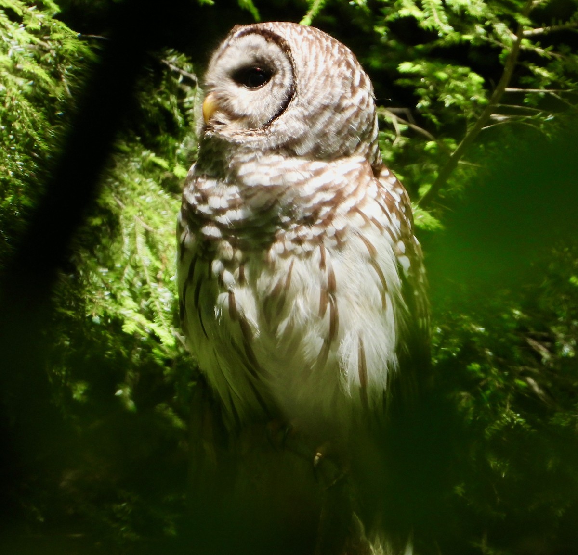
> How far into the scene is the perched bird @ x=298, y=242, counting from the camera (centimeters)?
66.3
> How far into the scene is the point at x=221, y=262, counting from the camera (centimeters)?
68.2
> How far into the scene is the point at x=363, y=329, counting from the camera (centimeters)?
68.9
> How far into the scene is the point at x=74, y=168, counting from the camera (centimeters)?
76.5
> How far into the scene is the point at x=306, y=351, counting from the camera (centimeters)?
69.7
